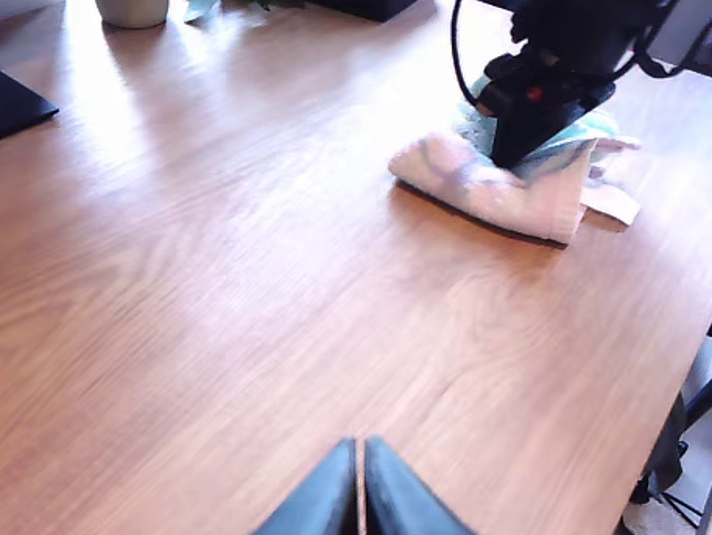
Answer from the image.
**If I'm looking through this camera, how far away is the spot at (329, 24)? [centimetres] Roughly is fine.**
~69 cm.

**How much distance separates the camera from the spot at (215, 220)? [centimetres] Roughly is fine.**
~43 cm.

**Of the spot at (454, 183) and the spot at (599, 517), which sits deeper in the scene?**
The spot at (454, 183).

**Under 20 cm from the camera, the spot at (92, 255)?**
No.

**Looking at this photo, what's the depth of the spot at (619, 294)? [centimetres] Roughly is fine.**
~42 cm.

